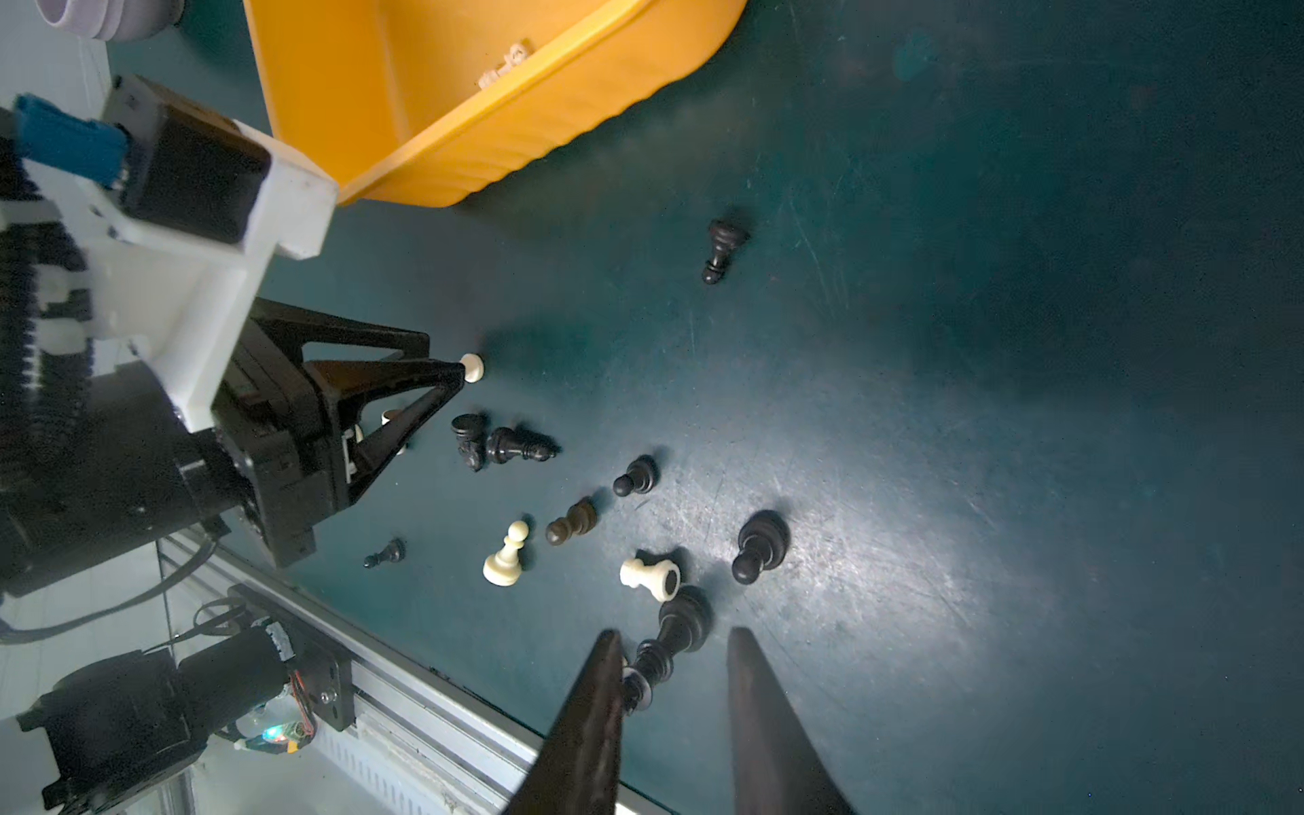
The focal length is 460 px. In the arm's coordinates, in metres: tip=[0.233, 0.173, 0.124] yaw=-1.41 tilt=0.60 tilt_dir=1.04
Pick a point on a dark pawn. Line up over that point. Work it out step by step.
Dark pawn: pixel (763, 536)
Where the gripper would land: (790, 501)
Gap right in the image ≈ -0.009 m
Gap up in the image ≈ -0.013 m
Image right, in the arm's axes = (cos(yaw), sin(yaw)) = (cos(-1.41), sin(-1.41)) = (0.160, -0.987)
Image up, in the arm's axes = (-sin(yaw), cos(yaw)) = (0.987, 0.160)
Move = gap right × image right + gap up × image up = -0.009 × (0.160, -0.987) + (-0.013) × (0.987, 0.160) = (-0.014, 0.007) m
Target = tip + move = (0.233, 0.173) + (-0.014, 0.007) = (0.219, 0.180) m
Length of the move = √((-0.014)² + 0.007²) = 0.016 m
Lined up before the move (within 0.02 m)? 0.016 < 0.02, so yes
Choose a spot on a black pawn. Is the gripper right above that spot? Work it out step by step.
Black pawn: pixel (581, 516)
Where the gripper would land: (790, 501)
Gap right in the image ≈ -0.107 m
Gap up in the image ≈ -0.021 m
Image right, in the arm's axes = (cos(yaw), sin(yaw)) = (cos(-1.41), sin(-1.41)) = (0.160, -0.987)
Image up, in the arm's axes = (-sin(yaw), cos(yaw)) = (0.987, 0.160)
Move = gap right × image right + gap up × image up = -0.107 × (0.160, -0.987) + (-0.021) × (0.987, 0.160) = (-0.038, 0.102) m
Target = tip + move = (0.233, 0.173) + (-0.038, 0.102) = (0.195, 0.275) m
Length of the move = √((-0.038)² + 0.102²) = 0.109 m
Lined up (within 0.02 m)? 0.109 ≥ 0.02, so no
